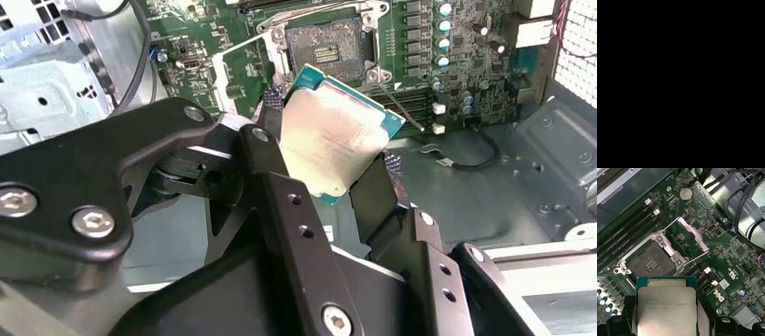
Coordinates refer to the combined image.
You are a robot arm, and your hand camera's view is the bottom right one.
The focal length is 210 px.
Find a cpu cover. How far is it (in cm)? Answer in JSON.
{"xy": [696, 235], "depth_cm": 32.4}
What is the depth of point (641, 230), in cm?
32.8
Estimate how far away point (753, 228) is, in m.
0.33
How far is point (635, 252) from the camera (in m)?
0.33
